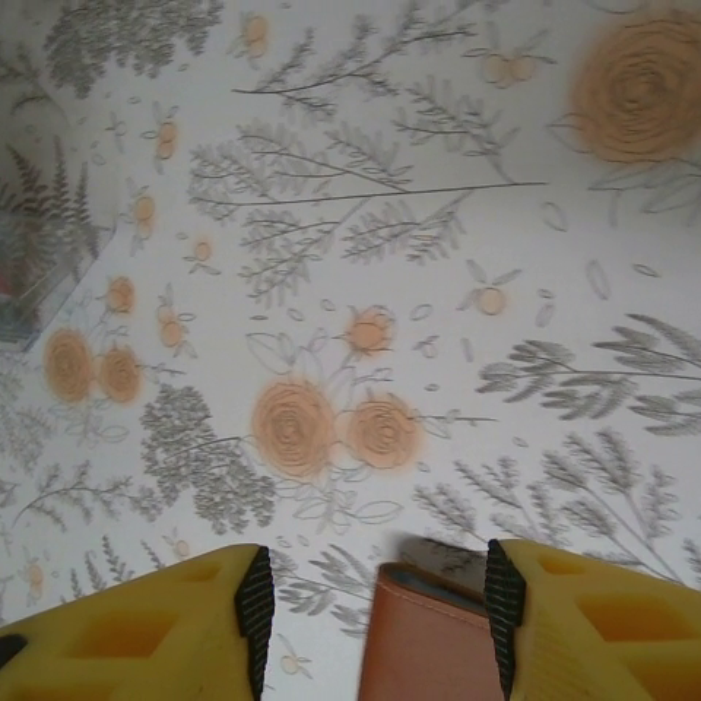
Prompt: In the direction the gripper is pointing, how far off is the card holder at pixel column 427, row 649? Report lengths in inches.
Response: 2.5 in

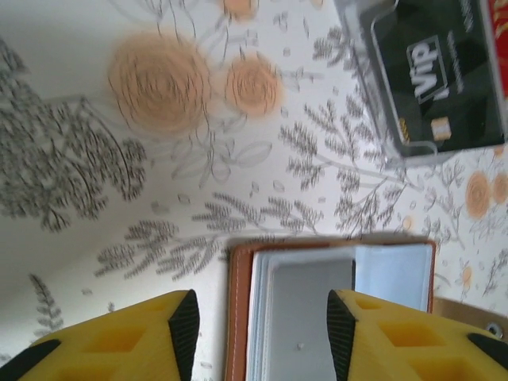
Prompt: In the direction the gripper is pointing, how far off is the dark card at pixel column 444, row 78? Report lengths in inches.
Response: 3.9 in

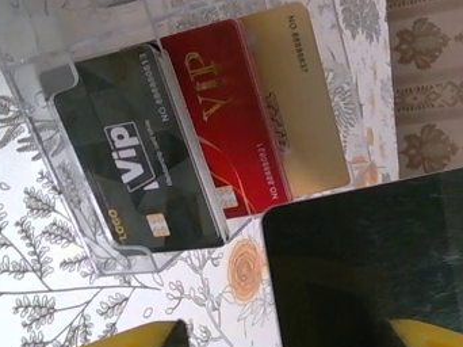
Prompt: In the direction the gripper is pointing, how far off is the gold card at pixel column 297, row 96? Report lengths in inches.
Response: 5.8 in

